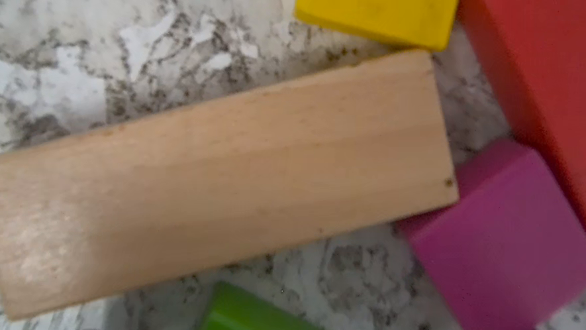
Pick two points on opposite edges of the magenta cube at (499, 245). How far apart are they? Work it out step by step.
Physical size ~ 3.0 cm
Opposite edges: (436, 287), (567, 202)
Apparent size = sqrt((567 - 436)**2 + (287 - 202)**2) = 156 px
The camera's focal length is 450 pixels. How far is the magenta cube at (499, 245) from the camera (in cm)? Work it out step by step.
Depth = focal length * physical size / apparent size = 450 * 3.0 / 156 = 8.7 cm
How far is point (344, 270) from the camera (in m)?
0.102
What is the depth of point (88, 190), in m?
0.083
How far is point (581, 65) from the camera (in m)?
0.086
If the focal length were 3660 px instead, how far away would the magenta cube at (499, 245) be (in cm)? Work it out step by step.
Depth = focal length * physical size / apparent size = 3660 * 3.0 / 156 = 70.4 cm
